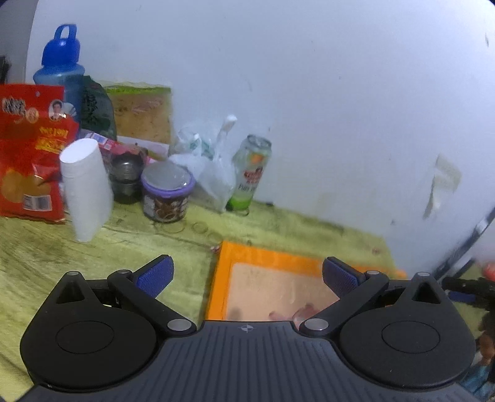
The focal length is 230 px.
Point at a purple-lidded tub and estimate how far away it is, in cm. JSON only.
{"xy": [167, 193], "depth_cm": 38.0}
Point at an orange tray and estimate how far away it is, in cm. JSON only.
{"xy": [217, 278], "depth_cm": 31.2}
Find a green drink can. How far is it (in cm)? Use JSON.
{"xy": [251, 173], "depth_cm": 46.8}
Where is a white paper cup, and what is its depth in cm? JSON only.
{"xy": [87, 192], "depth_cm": 28.8}
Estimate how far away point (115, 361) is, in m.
0.04
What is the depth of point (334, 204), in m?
0.59
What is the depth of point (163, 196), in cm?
37.9
